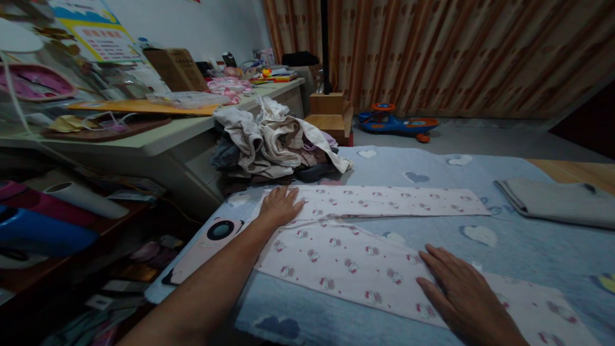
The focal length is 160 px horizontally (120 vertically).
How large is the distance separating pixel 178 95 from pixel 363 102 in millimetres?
1814

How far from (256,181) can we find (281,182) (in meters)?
0.076

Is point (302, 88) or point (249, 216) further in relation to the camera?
point (302, 88)

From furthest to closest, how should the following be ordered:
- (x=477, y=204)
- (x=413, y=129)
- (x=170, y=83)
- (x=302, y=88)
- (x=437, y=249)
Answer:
(x=413, y=129)
(x=302, y=88)
(x=170, y=83)
(x=477, y=204)
(x=437, y=249)

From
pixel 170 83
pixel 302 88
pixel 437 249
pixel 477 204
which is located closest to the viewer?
pixel 437 249

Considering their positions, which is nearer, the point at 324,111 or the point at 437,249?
the point at 437,249

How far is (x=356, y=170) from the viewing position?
1.870ft

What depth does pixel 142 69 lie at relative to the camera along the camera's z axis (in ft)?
2.275

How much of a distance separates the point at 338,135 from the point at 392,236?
0.605 meters

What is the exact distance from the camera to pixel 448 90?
4.919 feet

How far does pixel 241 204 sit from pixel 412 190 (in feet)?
1.662

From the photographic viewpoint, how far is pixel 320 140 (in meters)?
0.476

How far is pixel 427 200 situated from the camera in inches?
17.06

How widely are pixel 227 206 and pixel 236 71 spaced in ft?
3.041

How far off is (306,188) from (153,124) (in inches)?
17.44

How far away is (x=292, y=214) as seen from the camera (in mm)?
426

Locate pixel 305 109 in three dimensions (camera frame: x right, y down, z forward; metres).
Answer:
(-0.017, -0.691, 1.311)

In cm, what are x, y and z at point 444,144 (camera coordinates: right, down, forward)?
(163.5, -44.9, 181.8)

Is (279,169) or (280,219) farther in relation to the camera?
(279,169)

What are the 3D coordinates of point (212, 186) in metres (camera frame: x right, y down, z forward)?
(-0.310, 0.057, 0.562)

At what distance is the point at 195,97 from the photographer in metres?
0.504

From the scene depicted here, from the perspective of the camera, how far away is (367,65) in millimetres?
1464

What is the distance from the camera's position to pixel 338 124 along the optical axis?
0.808m
